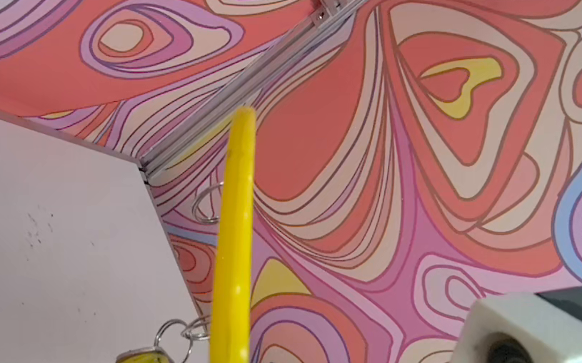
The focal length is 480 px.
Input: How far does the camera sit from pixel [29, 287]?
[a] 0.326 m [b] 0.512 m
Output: b
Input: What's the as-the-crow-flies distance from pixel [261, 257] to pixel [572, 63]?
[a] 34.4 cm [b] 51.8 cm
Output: b
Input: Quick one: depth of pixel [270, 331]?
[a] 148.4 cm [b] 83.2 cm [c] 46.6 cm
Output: b
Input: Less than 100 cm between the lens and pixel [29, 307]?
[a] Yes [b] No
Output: a
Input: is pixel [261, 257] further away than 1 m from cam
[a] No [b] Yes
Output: a
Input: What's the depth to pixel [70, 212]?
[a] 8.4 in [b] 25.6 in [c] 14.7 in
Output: b
